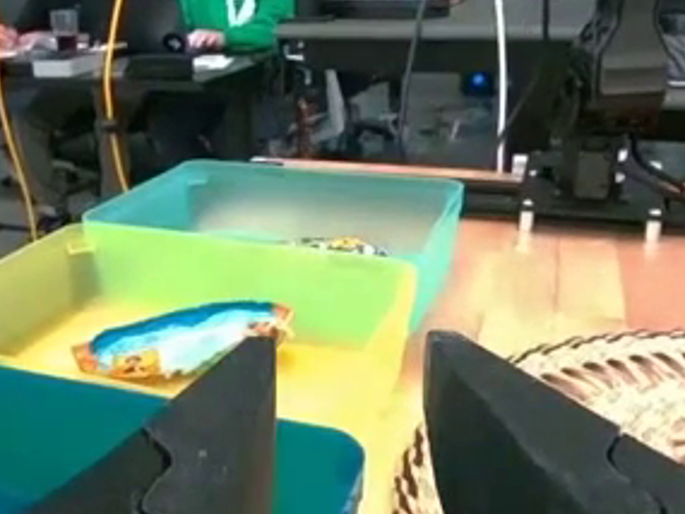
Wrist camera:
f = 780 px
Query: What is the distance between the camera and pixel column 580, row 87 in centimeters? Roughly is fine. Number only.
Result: 70
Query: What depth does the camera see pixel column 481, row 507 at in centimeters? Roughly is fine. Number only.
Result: 9
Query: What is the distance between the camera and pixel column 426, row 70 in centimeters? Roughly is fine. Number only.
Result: 108
